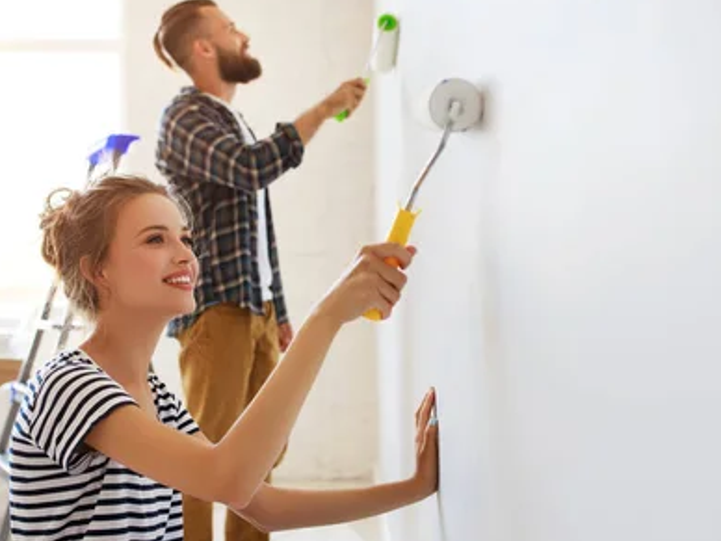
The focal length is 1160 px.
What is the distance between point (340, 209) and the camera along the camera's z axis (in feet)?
14.3

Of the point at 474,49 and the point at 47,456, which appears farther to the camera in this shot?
the point at 47,456

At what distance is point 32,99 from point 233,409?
8.71 feet

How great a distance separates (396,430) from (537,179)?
1821 mm

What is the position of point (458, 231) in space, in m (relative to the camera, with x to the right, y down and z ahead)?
(0.10, -0.04, 1.21)

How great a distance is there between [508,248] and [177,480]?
0.44m

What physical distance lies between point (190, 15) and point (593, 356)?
86.8 inches

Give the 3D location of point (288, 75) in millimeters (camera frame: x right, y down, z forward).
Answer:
(-267, -727, 4344)

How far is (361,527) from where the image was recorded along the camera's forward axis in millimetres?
3545

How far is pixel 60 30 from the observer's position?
4687 millimetres

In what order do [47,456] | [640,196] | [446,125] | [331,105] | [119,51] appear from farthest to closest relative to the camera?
[119,51], [331,105], [47,456], [446,125], [640,196]

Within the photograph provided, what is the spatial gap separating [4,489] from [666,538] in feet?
10.2

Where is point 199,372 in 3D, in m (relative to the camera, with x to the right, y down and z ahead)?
(-0.34, 0.22, 2.49)

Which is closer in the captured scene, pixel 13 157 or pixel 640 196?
pixel 640 196

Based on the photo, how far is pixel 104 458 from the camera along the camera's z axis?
1.26 m

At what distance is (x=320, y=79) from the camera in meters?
4.36

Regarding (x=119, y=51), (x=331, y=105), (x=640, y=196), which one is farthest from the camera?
(x=119, y=51)

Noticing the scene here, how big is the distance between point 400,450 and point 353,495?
102cm

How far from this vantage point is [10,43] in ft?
15.2

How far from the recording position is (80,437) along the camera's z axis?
118cm

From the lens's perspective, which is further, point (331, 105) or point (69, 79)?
point (69, 79)

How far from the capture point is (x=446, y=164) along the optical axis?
1.33 metres

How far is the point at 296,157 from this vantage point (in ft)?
8.13
